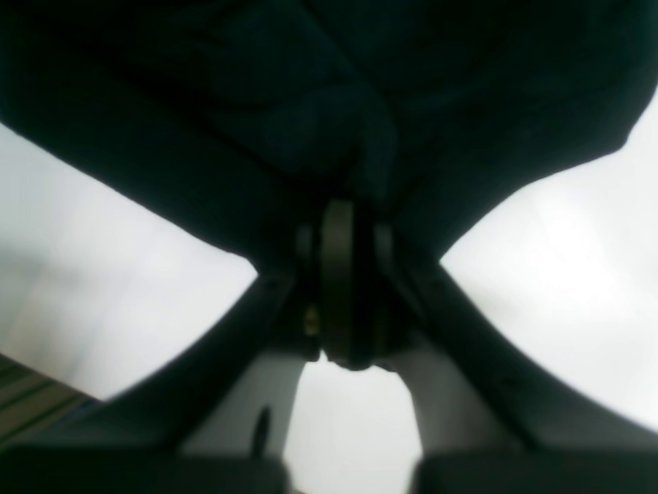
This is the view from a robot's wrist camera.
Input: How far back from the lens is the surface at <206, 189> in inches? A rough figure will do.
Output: 6 inches
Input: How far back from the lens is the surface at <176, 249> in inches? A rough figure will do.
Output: 7 inches
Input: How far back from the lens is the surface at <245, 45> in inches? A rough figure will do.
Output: 6 inches
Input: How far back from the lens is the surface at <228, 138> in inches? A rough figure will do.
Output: 6 inches
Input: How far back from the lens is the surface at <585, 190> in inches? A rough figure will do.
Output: 6 inches
